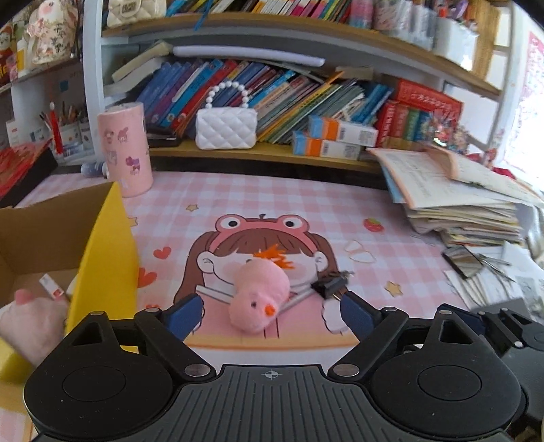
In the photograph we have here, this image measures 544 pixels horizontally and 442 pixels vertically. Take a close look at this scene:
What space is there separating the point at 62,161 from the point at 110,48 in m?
0.352

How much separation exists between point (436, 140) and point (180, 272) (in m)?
0.585

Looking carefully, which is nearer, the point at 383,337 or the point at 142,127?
the point at 383,337

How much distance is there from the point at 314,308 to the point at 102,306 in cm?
21.4

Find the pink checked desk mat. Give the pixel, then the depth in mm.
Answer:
[306, 203], 442 mm

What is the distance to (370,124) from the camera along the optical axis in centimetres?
52.1

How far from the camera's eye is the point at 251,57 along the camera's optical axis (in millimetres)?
424

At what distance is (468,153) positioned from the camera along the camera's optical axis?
1.663 ft

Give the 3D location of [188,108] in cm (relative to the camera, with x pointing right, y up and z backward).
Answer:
(-18.9, 28.1, -49.4)

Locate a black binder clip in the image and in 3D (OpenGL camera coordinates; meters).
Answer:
(331, 285), at (0.067, -0.058, -0.283)

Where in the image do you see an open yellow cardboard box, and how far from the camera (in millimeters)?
(101, 255), 172 millimeters

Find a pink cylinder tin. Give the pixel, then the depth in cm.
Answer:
(126, 149), 35.9 cm

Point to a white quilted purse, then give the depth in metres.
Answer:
[225, 128], 0.469 metres

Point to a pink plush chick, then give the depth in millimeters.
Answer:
(258, 295), 229 millimeters

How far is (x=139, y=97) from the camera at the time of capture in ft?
1.546

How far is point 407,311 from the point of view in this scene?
0.909 ft

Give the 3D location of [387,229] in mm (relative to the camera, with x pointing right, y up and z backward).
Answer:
(198, 9, -409)

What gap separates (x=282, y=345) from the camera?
237 millimetres

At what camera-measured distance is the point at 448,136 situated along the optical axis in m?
0.470

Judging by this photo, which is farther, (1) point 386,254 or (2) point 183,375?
(1) point 386,254

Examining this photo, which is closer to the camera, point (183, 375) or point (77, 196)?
point (183, 375)

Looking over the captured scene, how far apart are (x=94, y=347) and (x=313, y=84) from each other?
573mm

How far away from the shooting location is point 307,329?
0.829ft
